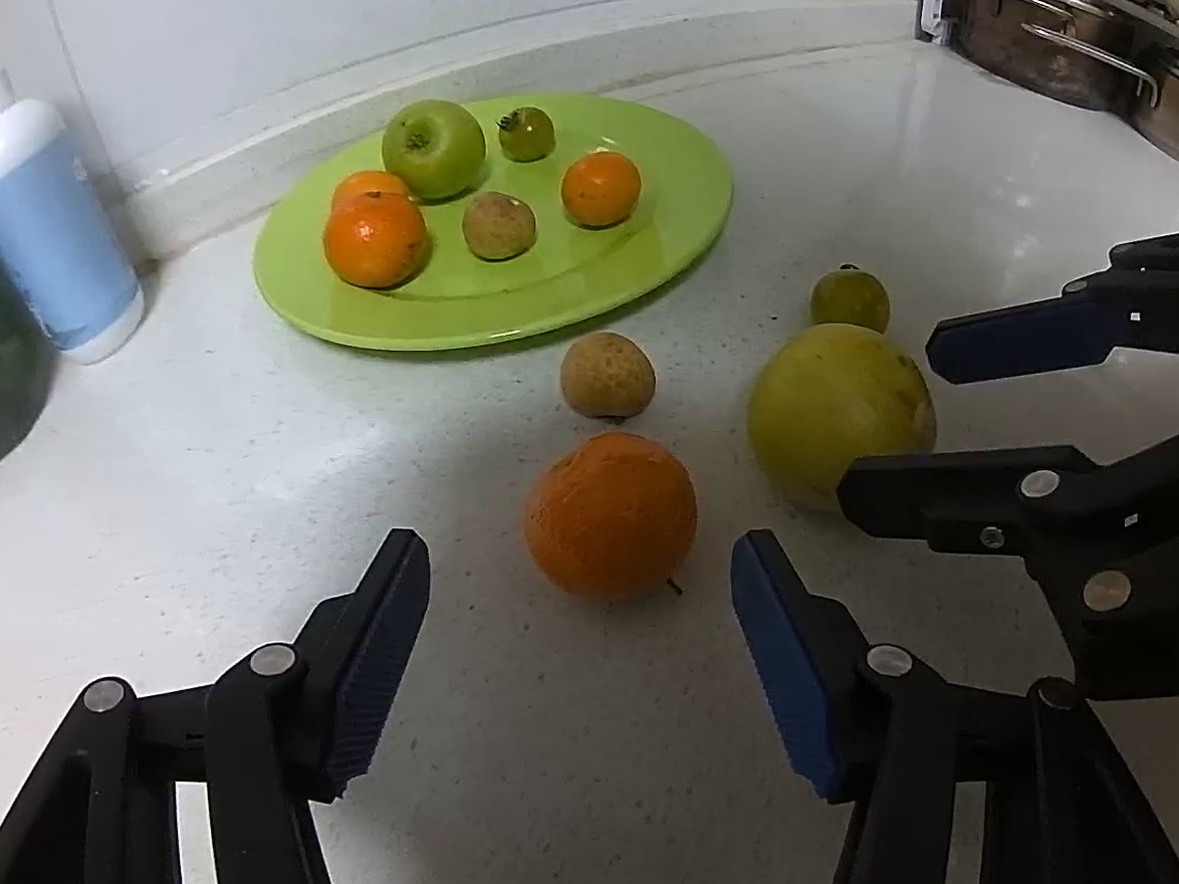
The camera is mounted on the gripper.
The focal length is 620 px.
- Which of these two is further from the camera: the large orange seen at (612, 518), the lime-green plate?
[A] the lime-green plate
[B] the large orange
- [A]
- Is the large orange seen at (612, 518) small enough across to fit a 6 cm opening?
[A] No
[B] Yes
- [B]
